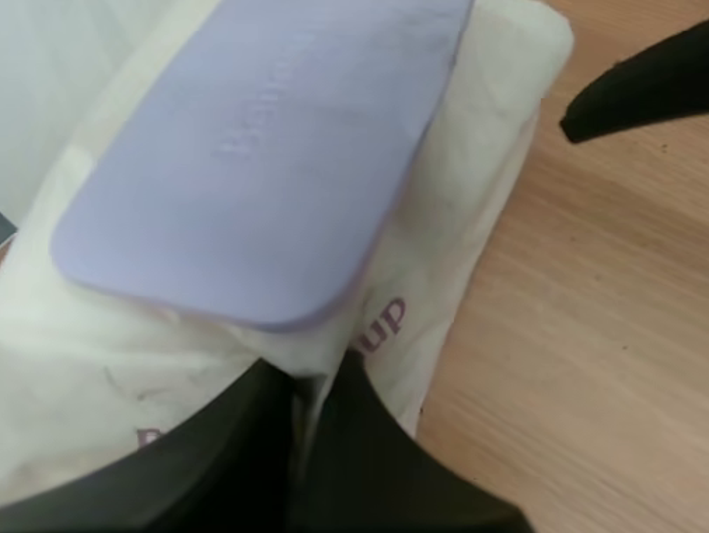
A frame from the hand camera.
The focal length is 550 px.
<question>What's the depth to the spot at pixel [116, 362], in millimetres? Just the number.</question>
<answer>124</answer>
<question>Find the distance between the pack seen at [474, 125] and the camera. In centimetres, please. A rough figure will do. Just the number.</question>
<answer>15</answer>
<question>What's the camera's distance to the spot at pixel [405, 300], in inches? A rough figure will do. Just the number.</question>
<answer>5</answer>
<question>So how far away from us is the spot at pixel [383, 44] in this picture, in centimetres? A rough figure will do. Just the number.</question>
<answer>14</answer>
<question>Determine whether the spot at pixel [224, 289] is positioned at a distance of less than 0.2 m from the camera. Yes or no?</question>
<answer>Yes.</answer>
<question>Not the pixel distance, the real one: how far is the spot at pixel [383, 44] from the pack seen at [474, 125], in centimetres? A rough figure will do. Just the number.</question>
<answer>3</answer>
